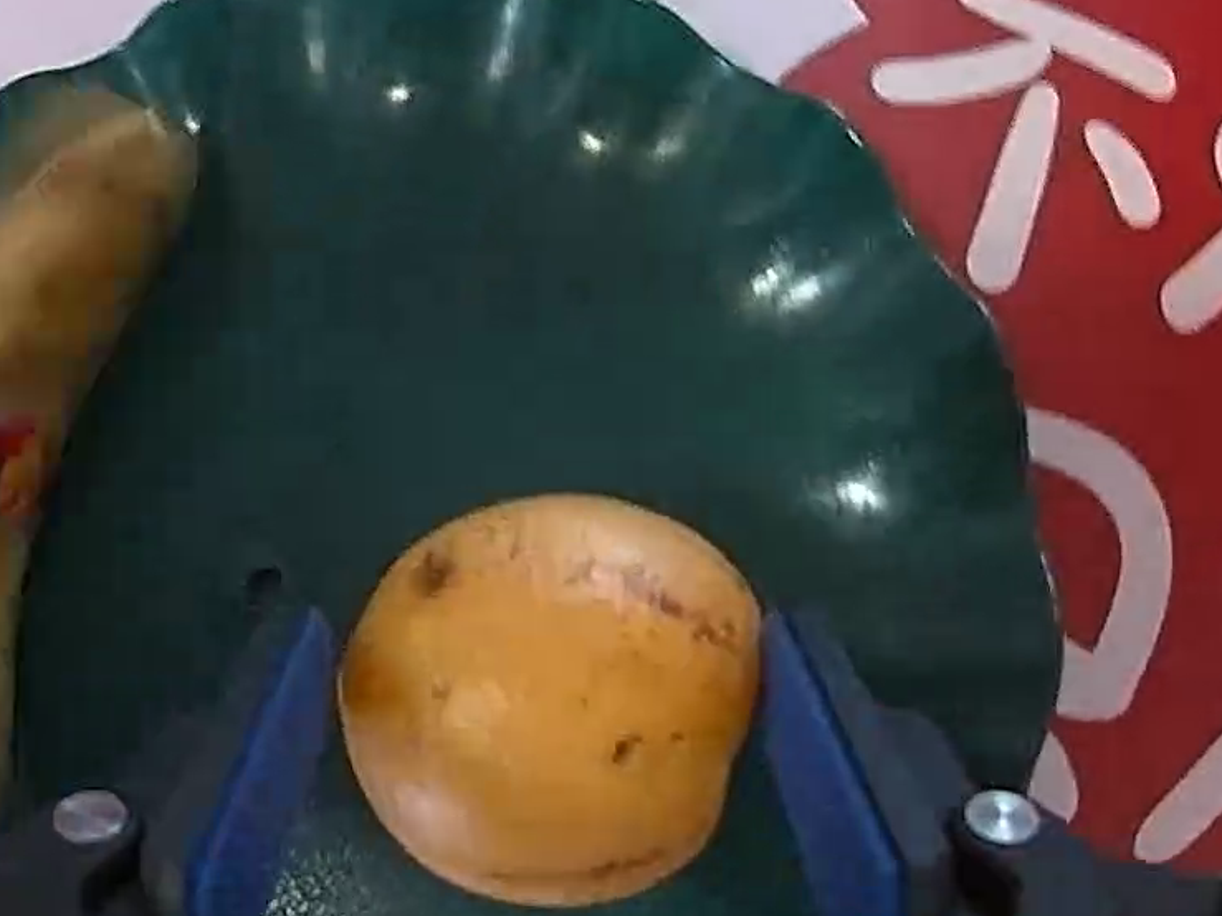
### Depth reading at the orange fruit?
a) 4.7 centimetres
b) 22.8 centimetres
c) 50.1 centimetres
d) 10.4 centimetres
d)

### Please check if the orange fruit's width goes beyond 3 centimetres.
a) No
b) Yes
b)

